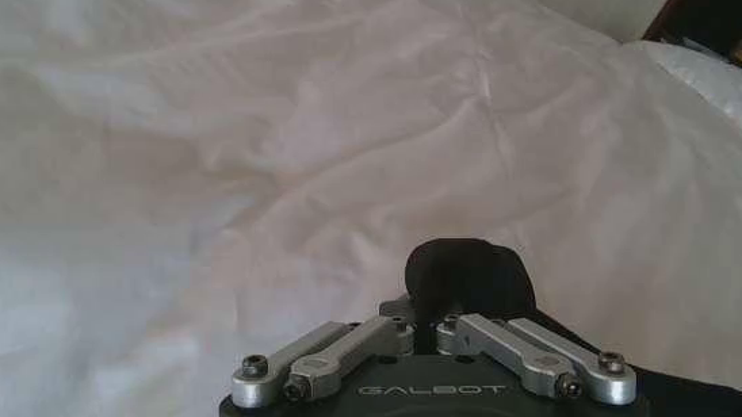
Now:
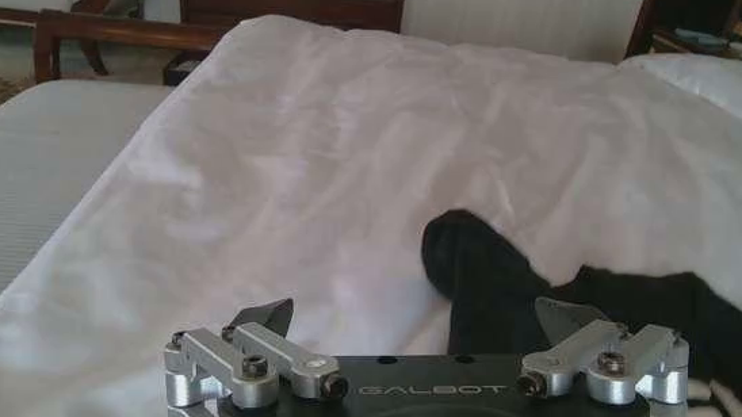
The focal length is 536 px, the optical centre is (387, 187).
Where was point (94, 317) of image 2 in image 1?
[44, 26]
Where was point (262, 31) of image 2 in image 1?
out of view
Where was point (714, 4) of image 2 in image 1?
[725, 32]
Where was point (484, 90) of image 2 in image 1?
[489, 11]
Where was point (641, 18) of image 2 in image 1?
[653, 26]
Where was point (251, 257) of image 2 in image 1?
[221, 43]
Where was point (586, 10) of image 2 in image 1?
[605, 3]
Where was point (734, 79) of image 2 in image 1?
[727, 78]
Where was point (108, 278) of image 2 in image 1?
[69, 4]
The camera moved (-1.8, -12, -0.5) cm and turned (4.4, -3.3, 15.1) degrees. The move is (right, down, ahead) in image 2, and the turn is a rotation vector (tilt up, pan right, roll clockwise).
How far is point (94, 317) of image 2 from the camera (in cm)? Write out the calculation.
Match in image 1: (44, 26)
Lens distortion: small
Corrected for the turn = (44, 26) rotated by (-4.4, 3.3, -15.1) degrees = (67, 160)
Shift in y = 160 − 317 = -157 px
Pixels from centre = 160 − 187 = -27 px
Depth = (focal length × move down − pixels from centre × move ahead) ÷ shift = (536 × (-12) − (-27) × (-0.5)) ÷ (-157) = (-6432 − 13.5) ÷ (-157) = -6445.5 ÷ (-157) = 41.1 cm
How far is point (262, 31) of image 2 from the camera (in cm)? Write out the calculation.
Match in image 1: out of view, so can't triangulate
Estimated depth ≈ 120.6 cm
